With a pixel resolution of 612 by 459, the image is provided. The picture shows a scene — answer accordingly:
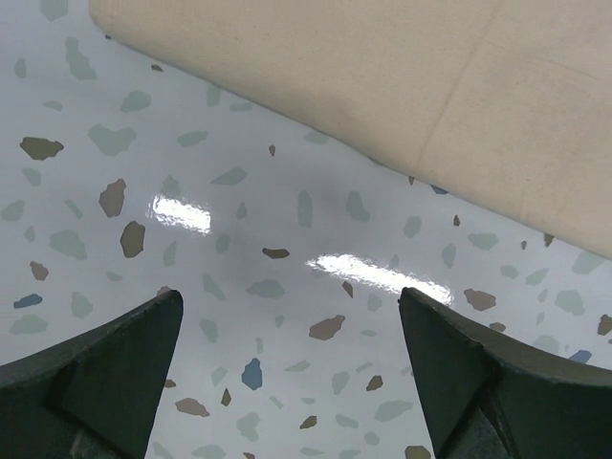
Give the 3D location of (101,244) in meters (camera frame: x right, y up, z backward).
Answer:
(-0.111, -0.006, -0.194)

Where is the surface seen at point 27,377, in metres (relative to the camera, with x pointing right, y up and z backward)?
(-0.055, -0.028, -0.071)

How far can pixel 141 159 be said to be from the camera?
0.602 ft

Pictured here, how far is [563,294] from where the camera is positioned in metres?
0.214

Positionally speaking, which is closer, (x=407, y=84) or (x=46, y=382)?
(x=46, y=382)

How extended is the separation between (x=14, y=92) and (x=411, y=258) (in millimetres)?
212

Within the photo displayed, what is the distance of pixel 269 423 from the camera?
0.755 feet

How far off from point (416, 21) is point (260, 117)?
8.5 cm

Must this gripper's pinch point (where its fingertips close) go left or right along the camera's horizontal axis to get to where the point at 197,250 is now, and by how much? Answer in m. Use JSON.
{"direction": "left", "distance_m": 0.053}

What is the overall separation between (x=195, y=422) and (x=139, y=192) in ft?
0.471

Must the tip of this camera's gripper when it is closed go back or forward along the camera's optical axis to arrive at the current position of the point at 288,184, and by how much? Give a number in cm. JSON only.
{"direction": "forward", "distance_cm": 4.2}

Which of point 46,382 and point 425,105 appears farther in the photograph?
point 425,105

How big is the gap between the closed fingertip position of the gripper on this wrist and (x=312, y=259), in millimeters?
55

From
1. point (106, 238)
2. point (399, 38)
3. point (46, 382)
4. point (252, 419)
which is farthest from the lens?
point (252, 419)

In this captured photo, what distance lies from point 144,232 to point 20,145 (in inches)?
2.78

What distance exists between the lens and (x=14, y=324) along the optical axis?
20.5 cm

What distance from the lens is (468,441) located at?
0.089 m

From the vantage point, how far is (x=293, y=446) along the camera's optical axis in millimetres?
235

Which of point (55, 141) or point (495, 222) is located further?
point (495, 222)

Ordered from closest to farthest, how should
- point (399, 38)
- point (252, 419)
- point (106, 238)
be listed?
point (399, 38) < point (106, 238) < point (252, 419)

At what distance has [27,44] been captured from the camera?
16.7 centimetres

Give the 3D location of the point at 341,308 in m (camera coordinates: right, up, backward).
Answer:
(0.017, -0.043, -0.211)

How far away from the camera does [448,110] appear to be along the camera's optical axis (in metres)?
0.183

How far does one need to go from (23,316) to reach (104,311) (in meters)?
0.045

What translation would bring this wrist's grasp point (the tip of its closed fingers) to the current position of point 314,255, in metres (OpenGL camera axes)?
(0.009, 0.012, -0.053)

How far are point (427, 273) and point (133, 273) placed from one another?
161 mm

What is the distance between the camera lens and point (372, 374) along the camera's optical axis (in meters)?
0.224
